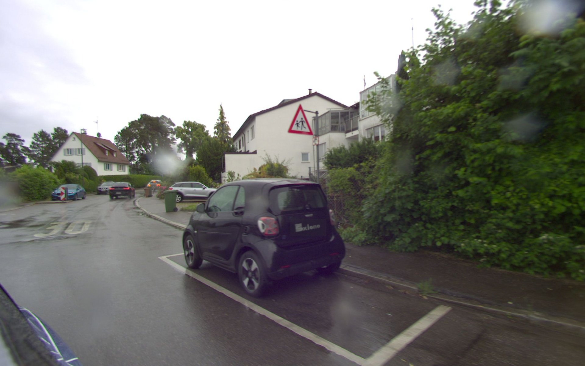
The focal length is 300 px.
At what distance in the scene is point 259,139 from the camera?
29.1 m

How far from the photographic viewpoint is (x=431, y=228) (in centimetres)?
547

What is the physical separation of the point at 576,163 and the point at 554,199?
1.77 ft

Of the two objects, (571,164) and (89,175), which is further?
(89,175)

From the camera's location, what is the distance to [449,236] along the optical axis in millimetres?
5314

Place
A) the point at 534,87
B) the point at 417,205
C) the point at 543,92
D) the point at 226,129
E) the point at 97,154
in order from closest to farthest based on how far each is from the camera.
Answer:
1. the point at 543,92
2. the point at 534,87
3. the point at 417,205
4. the point at 226,129
5. the point at 97,154

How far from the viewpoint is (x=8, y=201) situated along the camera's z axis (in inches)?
894

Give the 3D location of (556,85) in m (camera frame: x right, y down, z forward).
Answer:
(3.46, -1.21, 3.93)

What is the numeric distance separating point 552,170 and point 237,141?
38064mm

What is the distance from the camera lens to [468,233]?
5.25m

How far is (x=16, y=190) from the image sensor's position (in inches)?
970

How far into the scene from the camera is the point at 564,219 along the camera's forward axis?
4.41m

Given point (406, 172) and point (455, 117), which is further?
point (406, 172)

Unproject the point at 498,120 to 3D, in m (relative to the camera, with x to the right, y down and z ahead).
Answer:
(3.25, -0.92, 4.69)

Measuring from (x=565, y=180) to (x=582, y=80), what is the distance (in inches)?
50.9

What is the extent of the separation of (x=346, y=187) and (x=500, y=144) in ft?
11.7

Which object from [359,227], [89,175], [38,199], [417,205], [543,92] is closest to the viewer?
[543,92]

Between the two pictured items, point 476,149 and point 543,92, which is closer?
point 543,92

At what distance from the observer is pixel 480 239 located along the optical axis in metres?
5.18

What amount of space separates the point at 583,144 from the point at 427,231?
252 cm

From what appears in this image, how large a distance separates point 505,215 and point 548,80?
188 cm

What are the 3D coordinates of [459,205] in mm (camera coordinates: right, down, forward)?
(3034, 398, 5394)

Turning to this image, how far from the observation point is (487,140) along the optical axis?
15.7 feet
